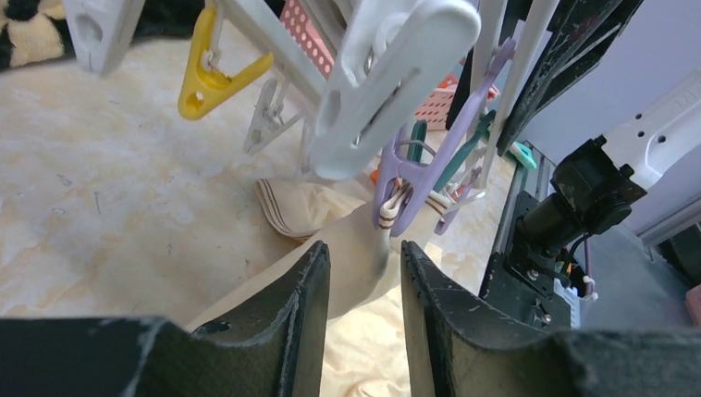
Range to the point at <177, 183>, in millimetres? 313mm
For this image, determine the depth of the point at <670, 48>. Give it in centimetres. 61.5cm
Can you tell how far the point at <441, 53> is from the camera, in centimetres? 8.0cm
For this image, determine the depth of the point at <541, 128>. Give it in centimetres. 76.2cm
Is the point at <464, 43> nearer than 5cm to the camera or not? No
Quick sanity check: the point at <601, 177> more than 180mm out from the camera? Yes
